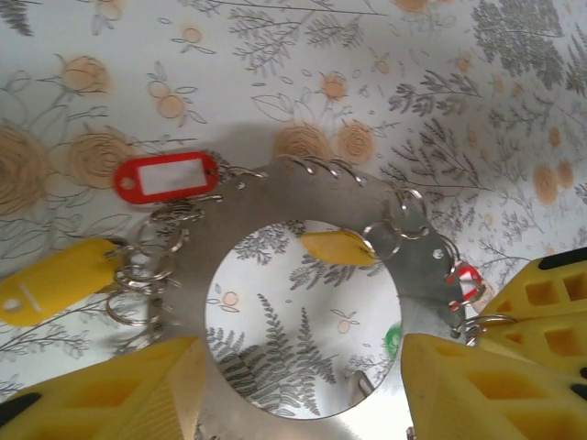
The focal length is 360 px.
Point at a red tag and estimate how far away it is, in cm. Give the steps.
Location: (167, 176)
Edges: (113, 184), (217, 171)
Apparent span = sqrt((217 - 113)**2 + (184 - 171)**2) = 105 px
Physical span ~ 4.9 cm
Distance = focal length * physical span / apparent span = 360 * 4.9 / 105 = 16.8 cm
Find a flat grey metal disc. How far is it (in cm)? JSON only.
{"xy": [303, 194], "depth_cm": 16.1}
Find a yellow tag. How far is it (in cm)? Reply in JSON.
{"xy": [55, 280], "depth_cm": 14.2}
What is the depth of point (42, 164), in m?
0.153
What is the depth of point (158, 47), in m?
0.180
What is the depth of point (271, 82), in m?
0.209
